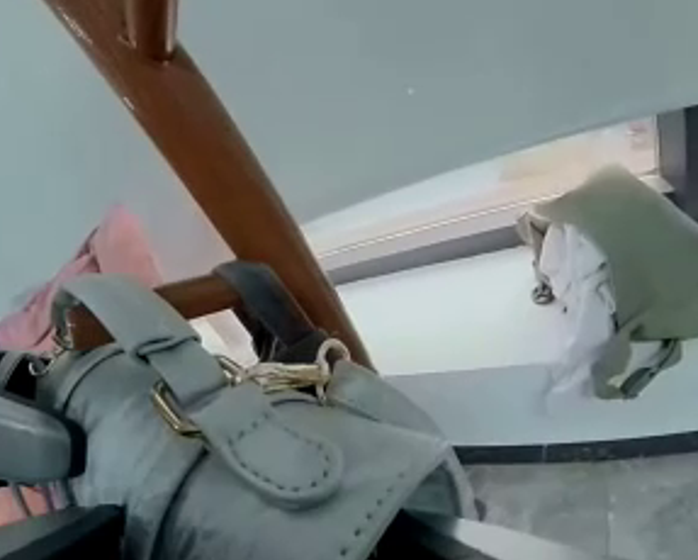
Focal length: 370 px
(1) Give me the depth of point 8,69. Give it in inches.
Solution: 21.5 in
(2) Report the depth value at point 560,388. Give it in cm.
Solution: 55.0 cm
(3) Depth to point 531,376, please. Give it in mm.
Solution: 582 mm
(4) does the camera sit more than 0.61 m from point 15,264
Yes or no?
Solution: Yes
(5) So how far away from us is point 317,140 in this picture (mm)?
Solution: 615 mm
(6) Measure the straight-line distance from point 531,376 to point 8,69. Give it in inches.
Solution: 47.3 in
